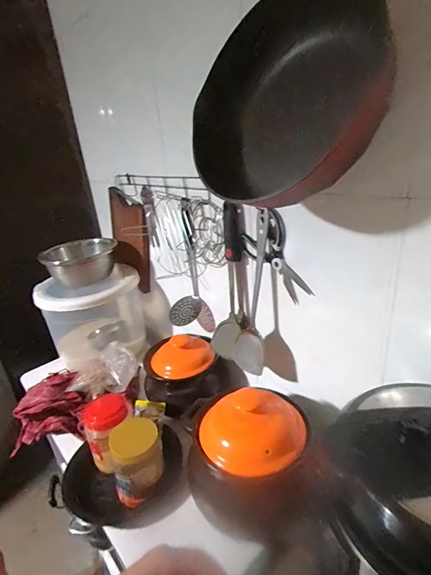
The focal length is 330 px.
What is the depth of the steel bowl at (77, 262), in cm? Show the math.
Edge pixels: (37, 259), (117, 243)
Real span parallel to the image plane ≈ 26.6 cm
Span in the image = sqrt((117 - 37)^2 + (259 - 243)^2) = 82 px
Depth = focal length * real span / span in the image = 330 * 26.6 / 82 = 107.0 cm
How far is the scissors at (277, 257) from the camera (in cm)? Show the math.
Edge pixels: (273, 209), (309, 295)
Real span parallel to the image plane ≈ 19.1 cm
Span in the image = sqrt((309 - 273)^2 + (295 - 209)^2) = 93 px
Depth = focal length * real span / span in the image = 330 * 19.1 / 93 = 67.8 cm
